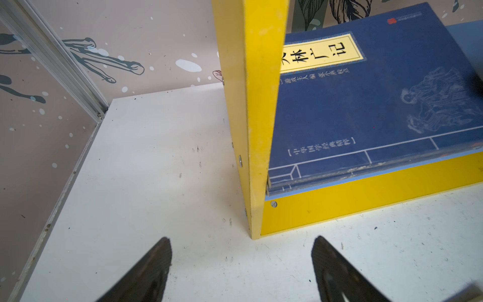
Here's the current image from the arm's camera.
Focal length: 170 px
**Question:** Left or right: where is the shelved navy book relative to the jaws?
**Answer:** right

**Question:** In gripper-forward terms, how far away is the shelved navy book from the tips in cm? Number only.
**Answer:** 6.8

**Question:** On the wrist camera, does the arm need to shift up or down to be pointed dead at the shelved navy book?
**Answer:** up

